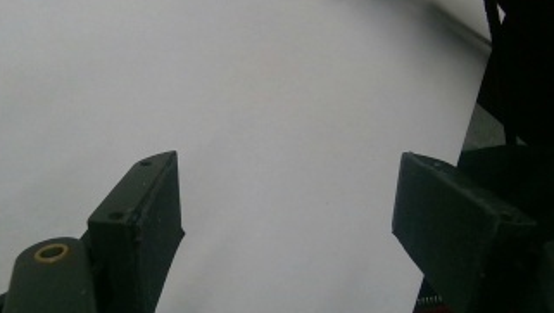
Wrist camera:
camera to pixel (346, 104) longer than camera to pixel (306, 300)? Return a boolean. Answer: true
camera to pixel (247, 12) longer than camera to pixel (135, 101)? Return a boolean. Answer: true
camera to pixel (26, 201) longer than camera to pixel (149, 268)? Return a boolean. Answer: true
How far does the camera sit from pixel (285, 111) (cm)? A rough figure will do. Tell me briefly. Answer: Roughly 24 cm.
